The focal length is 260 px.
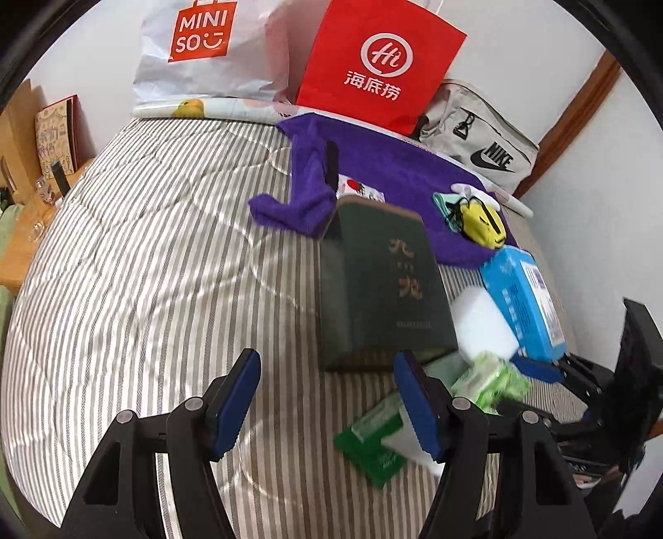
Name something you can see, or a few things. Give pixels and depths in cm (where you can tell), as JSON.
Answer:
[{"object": "striped bedcover", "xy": [137, 265], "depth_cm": 16.4}, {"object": "white MINISO plastic bag", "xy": [199, 54]}, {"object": "red paper Hi bag", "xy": [379, 62]}]

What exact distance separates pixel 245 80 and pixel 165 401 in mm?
387

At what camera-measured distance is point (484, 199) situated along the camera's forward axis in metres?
0.329

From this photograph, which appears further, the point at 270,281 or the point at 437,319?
the point at 270,281

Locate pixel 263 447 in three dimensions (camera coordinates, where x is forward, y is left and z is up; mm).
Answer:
(137, 41, -103)

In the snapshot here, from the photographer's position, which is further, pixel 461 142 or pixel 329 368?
pixel 461 142

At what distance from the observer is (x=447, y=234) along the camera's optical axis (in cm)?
24.4

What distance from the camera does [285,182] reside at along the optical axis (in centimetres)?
26.1

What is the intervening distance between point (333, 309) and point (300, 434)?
3.49 inches

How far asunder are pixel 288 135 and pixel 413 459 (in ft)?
1.255

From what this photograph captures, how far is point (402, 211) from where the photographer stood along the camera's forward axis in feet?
0.645

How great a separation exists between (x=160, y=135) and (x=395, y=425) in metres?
0.422

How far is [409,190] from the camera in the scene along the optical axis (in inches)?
12.90

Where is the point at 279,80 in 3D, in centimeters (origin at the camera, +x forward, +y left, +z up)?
(29.6, 7.6, 32.3)

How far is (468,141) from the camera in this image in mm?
387

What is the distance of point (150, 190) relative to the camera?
201 mm

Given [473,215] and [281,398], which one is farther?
[473,215]

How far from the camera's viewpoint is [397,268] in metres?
0.159
